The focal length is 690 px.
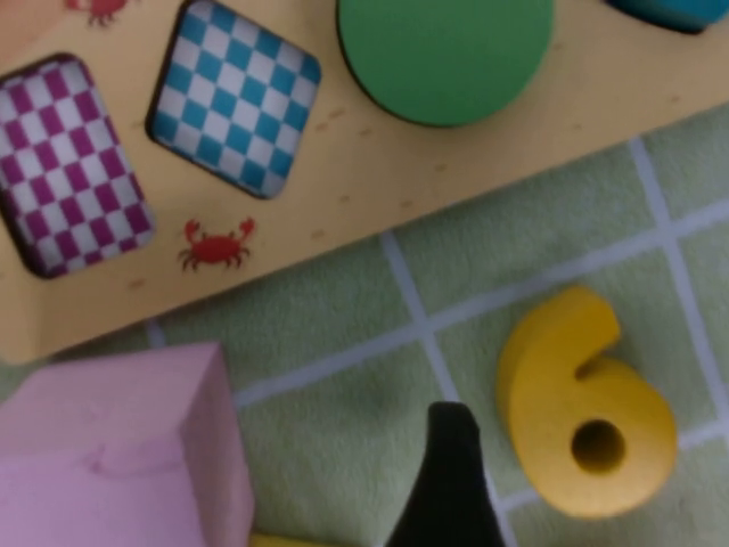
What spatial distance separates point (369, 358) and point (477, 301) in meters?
0.027

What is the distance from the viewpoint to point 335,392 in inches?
5.91

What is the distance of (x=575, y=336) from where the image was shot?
13.4 centimetres

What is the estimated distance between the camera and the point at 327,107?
13.1cm

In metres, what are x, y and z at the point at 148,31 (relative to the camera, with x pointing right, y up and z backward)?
(-0.040, 0.046, -0.128)

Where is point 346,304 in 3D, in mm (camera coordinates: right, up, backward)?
(-4, -5, -146)

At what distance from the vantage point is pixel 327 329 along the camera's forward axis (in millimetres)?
146

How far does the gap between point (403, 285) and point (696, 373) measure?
0.066 meters

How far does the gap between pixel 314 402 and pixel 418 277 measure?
0.035 m

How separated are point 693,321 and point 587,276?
2.5 centimetres

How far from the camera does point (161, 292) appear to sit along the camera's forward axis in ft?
0.449

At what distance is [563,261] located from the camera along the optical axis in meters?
0.146

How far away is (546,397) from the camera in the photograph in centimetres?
13.5

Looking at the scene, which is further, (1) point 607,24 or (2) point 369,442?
(2) point 369,442

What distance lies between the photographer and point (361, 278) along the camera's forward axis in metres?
0.146

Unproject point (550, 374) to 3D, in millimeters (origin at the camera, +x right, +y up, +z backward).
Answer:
(35, -18, -134)

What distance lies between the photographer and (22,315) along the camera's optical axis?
0.138 metres

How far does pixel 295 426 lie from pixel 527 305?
5.7cm
